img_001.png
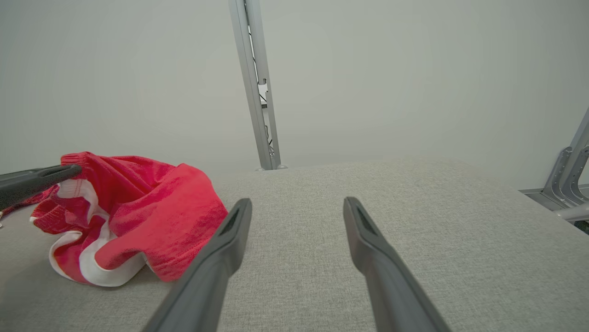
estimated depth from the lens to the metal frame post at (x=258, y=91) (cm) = 65
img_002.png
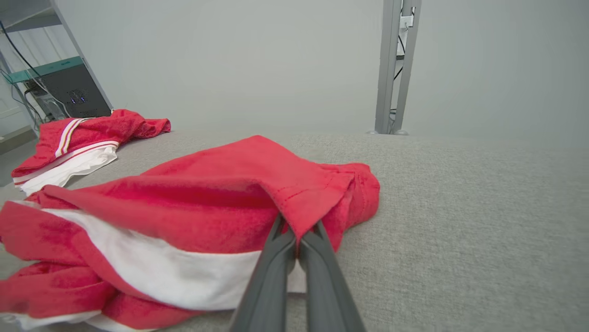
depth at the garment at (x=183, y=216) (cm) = 13
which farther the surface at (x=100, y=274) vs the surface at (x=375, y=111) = surface at (x=375, y=111)
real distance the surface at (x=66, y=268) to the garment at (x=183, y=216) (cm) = 8
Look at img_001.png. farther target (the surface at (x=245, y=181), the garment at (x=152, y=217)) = surface at (x=245, y=181)
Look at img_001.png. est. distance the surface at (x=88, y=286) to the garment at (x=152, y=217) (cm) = 11
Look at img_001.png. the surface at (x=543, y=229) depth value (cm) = 23
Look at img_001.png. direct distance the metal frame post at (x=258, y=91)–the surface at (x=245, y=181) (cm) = 35
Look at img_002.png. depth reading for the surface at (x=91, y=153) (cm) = 36
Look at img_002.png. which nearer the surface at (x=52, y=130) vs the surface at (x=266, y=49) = surface at (x=52, y=130)
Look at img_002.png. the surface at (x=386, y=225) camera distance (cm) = 17
